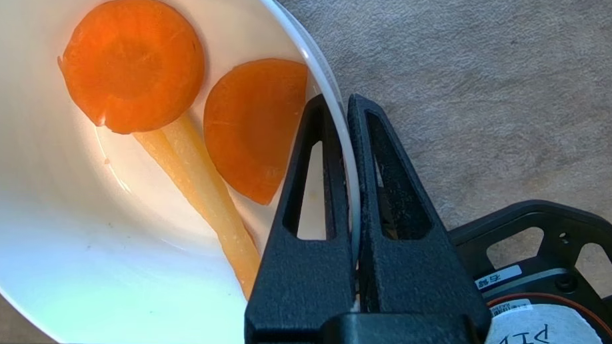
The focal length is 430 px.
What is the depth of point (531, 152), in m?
0.764
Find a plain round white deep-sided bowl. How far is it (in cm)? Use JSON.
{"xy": [86, 237], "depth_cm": 14.7}
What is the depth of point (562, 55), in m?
0.716
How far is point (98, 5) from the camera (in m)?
0.133
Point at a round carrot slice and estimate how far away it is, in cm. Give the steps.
Position in the image: (131, 62)
Edges: (85, 16), (182, 113)
Size in pixels = √((182 − 85)² + (113 − 16)²) = 137 px
Actual size ≈ 4.2 cm
Depth = focal length × actual size / size in pixels = 430 × 4.2 / 137 = 13.2 cm
